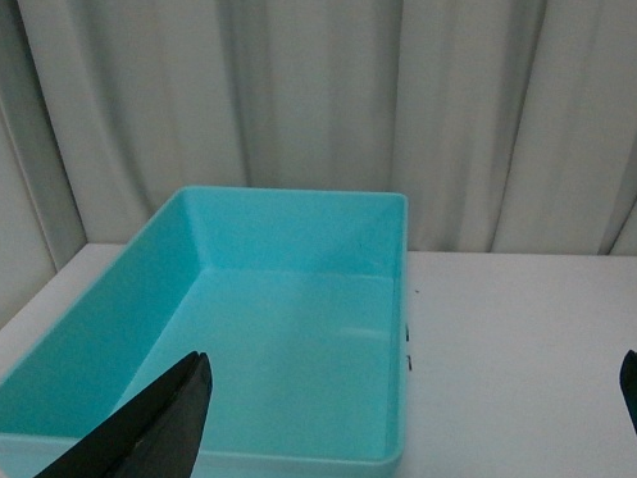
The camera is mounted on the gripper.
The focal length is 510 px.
How far should I advance the hand so its fingertips are level with the teal bin located at column 280, row 376?
a: 5.9 inches
b: 27.2 inches
c: 9.8 inches
d: 16.3 inches
-> c
In the camera on the hand, the teal bin located at column 280, row 376 is how much up or down from the gripper center line?
a: 9.7 inches down
b: 9.7 inches up
-> a
From the wrist camera, does the teal bin located at column 280, row 376 show up left or right of the gripper?
a: right
b: left
-> b
